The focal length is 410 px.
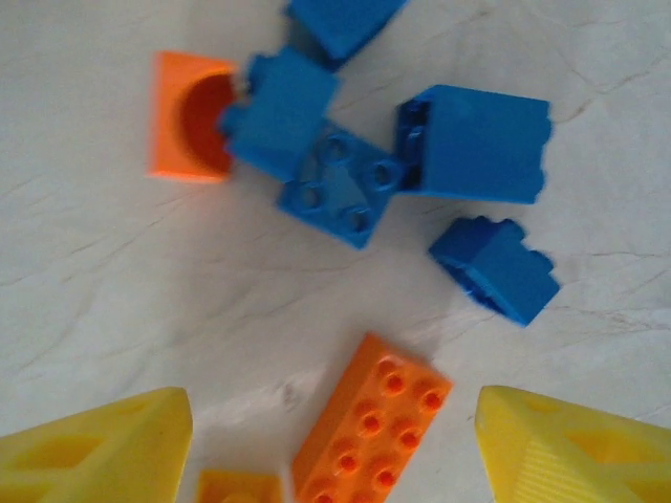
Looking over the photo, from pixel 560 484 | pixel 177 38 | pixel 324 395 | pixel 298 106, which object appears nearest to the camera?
pixel 560 484

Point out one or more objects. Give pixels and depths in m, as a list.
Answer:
- orange two-by-four brick [372, 424]: 0.141 m
- small orange brick [189, 115]: 0.109 m

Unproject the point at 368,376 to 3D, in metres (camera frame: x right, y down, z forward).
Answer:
(0.013, 0.042, 0.141)

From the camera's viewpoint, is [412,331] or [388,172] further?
[412,331]

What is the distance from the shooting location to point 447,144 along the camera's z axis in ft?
0.39

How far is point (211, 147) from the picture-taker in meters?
0.11

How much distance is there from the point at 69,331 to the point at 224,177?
8.1cm

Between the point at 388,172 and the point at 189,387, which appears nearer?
the point at 388,172

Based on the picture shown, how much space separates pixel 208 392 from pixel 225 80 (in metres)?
0.11

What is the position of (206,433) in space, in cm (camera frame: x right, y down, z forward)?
(-4.6, 6.7, 15.3)

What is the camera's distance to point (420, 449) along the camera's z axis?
171 mm

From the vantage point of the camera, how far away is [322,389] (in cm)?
15.8

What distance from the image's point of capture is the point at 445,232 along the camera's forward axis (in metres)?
0.16

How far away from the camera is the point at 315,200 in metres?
0.12

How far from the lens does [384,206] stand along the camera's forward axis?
13.1cm

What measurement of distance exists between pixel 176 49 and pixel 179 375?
11.1 centimetres

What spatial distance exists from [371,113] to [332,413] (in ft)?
0.36

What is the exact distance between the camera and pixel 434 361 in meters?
0.17
